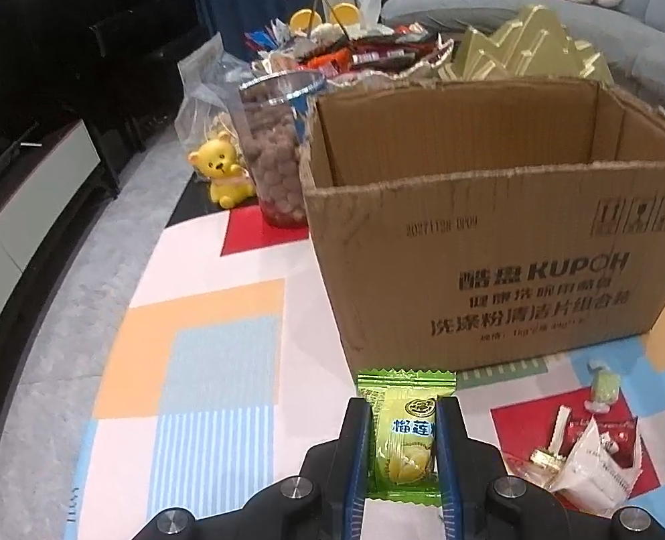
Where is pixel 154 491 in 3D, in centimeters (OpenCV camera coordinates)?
(-13.2, 14.9, 24.0)

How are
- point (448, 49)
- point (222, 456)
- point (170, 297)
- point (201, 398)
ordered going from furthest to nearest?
1. point (448, 49)
2. point (170, 297)
3. point (201, 398)
4. point (222, 456)

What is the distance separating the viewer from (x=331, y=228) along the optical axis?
0.178 meters

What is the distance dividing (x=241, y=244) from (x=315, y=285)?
0.113 metres

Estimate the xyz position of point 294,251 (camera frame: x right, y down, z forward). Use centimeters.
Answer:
(-3.7, -1.8, 39.2)

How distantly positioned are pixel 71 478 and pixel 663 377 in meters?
1.025

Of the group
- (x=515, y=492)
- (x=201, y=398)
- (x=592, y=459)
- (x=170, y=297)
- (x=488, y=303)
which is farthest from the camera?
(x=170, y=297)

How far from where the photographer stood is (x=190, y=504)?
0.230m

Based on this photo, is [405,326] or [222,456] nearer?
[405,326]

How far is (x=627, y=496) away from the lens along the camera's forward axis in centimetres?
15.5

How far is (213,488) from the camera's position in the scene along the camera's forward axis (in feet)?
0.776

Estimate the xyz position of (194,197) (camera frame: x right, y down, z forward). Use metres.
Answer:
(-0.184, -0.097, 0.521)

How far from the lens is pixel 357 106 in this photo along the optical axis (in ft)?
0.917

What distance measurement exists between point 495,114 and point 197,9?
8.429 feet

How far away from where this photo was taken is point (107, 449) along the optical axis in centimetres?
27.1

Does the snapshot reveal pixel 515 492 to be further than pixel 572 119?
No

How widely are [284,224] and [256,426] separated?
0.712 feet

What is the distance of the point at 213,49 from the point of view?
1.790 ft

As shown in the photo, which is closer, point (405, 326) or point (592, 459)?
point (592, 459)

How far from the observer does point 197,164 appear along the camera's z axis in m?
0.452

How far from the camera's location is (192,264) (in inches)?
16.36

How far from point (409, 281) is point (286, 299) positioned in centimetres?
16.8

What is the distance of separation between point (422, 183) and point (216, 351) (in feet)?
0.751
